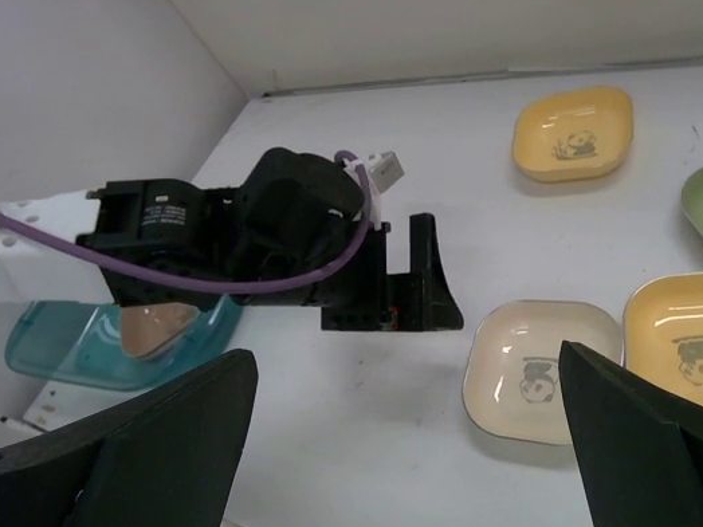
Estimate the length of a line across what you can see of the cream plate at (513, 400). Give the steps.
Real span ≈ 14.4 cm
Opposite edges: (531, 440), (554, 302)
Span in the image = √((554 − 531)² + (440 − 302)²) = 140 px
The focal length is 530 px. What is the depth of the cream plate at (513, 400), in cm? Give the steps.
Depth = focal length × real span ÷ span in the image = 530 × 14.4 ÷ 140 = 54.5 cm
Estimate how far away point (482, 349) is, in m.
0.556
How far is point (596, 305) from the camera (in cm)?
54.1
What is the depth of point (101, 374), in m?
0.767
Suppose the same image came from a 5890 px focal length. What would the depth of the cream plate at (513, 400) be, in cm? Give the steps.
Depth = focal length × real span ÷ span in the image = 5890 × 14.4 ÷ 140 = 605.8 cm
